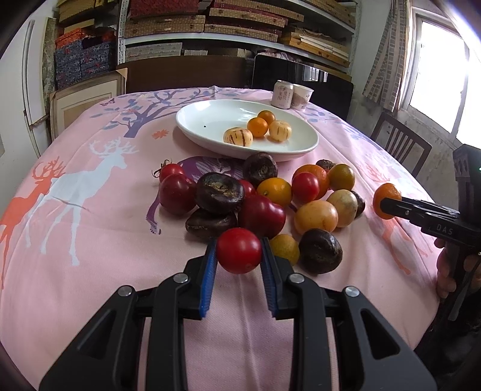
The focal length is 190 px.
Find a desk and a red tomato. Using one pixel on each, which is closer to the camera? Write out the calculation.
Desk: at (90, 240), depth ≈ 12.9 cm
Red tomato: at (238, 250), depth ≈ 10.5 cm
Compare the depths: 10.5 < 12.9
Closer to the camera: red tomato
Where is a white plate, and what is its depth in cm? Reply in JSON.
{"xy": [210, 120], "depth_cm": 34.7}
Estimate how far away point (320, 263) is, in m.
0.129
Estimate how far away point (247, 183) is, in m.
0.187
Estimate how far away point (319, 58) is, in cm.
111.1
